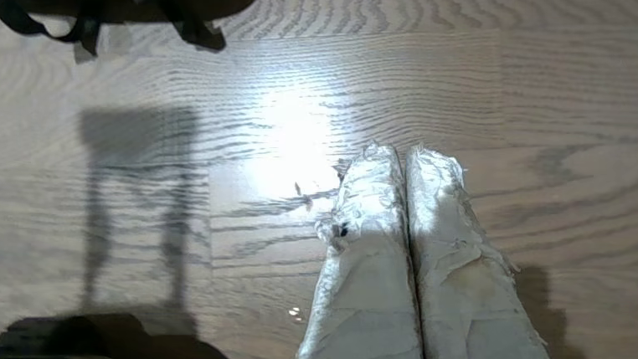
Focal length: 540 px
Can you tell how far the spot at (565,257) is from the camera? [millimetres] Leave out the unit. 556
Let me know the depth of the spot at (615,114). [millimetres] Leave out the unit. 558
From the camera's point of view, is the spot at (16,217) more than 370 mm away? yes
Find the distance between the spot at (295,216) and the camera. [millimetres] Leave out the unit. 593
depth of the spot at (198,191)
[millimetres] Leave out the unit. 608
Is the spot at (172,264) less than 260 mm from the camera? no
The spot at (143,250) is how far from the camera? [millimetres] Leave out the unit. 611
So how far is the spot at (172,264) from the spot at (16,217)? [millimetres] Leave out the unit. 190
